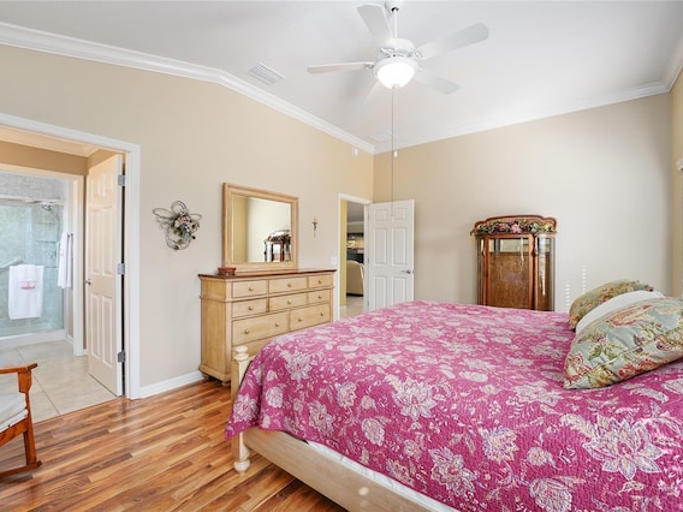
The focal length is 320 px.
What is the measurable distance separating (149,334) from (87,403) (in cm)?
67

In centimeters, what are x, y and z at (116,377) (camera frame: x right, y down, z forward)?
(-192, 104, 277)

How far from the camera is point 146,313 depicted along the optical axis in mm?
2795

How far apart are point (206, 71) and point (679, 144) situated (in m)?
4.41

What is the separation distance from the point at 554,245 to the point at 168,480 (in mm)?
4187

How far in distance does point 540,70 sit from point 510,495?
11.2 feet

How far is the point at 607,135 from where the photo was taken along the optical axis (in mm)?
3514

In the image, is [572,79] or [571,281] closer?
[572,79]

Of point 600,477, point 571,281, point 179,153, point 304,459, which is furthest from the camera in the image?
point 571,281

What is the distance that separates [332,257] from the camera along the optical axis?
4637 mm

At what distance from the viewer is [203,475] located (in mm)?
1797

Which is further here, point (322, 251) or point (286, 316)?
point (322, 251)

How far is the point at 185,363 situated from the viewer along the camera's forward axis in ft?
9.97

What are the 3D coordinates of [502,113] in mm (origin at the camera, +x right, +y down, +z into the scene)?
(1970, -1750, 3984)

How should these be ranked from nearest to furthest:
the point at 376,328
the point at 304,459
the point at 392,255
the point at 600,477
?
the point at 600,477
the point at 304,459
the point at 376,328
the point at 392,255

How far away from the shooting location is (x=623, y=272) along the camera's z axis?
3443mm

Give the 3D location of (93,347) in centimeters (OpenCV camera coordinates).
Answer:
(-242, 89, 317)

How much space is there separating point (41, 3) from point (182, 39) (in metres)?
0.81

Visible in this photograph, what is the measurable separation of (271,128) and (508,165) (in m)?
2.96

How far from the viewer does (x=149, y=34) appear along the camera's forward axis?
95.8 inches

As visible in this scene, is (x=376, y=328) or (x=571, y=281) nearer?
(x=376, y=328)

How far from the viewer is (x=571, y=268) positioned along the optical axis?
3718 millimetres

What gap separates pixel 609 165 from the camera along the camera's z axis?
3.50m
